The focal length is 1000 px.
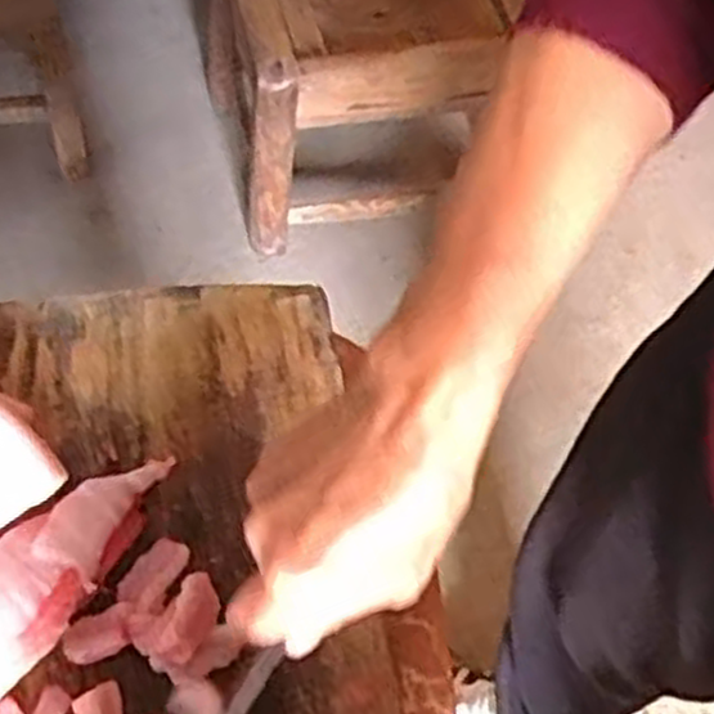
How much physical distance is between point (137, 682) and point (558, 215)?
26.8 centimetres

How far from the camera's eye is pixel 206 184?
1.40 m

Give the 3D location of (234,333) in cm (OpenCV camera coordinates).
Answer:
(-6.6, -1.3, 53.0)

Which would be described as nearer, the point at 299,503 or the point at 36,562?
the point at 299,503

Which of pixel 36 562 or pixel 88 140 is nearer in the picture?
pixel 36 562

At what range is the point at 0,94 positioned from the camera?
3.809 ft

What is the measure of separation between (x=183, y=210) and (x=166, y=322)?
894mm

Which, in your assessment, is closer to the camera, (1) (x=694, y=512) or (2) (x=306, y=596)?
(2) (x=306, y=596)

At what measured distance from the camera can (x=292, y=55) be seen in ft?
3.44

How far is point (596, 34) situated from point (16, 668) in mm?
342

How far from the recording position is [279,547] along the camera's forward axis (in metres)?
0.35

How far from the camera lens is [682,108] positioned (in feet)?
1.18

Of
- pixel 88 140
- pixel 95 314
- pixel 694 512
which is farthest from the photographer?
pixel 88 140

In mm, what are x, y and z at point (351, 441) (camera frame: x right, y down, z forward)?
(-3, 29, 354)

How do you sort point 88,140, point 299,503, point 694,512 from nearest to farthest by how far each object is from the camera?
point 299,503 → point 694,512 → point 88,140

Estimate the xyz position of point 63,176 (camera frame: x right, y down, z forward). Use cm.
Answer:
(-39.2, -24.0, 129.0)

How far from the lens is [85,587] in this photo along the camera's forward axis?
0.44 meters

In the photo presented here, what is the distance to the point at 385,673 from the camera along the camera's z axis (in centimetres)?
45.8

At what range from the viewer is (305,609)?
14.01 inches

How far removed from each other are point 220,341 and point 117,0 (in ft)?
3.71

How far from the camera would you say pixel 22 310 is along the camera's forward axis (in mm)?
516

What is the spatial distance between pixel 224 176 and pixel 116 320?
90.7 centimetres

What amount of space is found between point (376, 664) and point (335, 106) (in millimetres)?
751
